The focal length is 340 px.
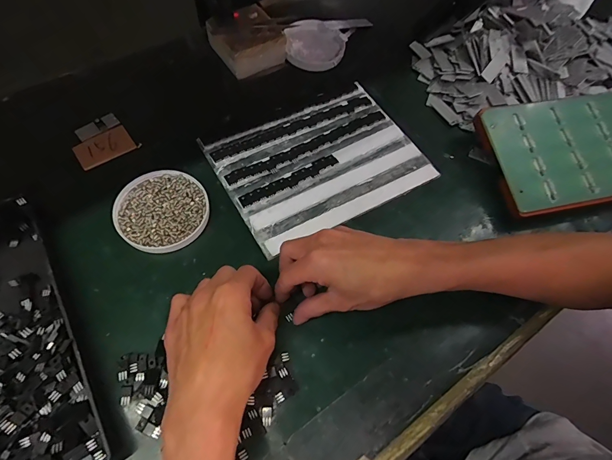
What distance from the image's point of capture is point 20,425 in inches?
10.78

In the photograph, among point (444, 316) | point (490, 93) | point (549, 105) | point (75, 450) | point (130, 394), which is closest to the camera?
point (75, 450)

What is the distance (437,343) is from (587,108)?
36.9 cm

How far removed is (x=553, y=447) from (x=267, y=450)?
36.5 cm

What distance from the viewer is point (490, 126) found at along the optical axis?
0.419 meters

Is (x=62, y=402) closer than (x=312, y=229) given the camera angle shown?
Yes

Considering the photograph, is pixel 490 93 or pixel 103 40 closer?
pixel 490 93

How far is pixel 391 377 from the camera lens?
322 millimetres

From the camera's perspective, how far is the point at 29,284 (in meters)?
0.332

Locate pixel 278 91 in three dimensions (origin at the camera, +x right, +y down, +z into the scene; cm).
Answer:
(-3.9, -19.5, 47.8)

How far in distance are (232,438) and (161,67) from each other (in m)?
0.487

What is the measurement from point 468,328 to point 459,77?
35.9 centimetres

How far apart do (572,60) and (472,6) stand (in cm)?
24.2

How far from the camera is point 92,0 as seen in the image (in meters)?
1.423

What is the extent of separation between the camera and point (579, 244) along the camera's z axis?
0.315 metres

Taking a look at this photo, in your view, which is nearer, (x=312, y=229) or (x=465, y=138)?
(x=312, y=229)

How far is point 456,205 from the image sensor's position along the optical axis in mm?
425

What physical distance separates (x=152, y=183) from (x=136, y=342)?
17.6 cm

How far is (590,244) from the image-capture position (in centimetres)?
31.5

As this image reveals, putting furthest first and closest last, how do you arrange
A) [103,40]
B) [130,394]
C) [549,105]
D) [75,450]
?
[103,40], [549,105], [130,394], [75,450]

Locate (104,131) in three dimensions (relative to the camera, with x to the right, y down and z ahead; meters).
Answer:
(-0.257, -0.125, 0.433)

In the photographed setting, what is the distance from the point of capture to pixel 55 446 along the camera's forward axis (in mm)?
267

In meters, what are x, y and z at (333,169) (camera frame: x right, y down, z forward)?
(0.034, -0.076, 0.421)
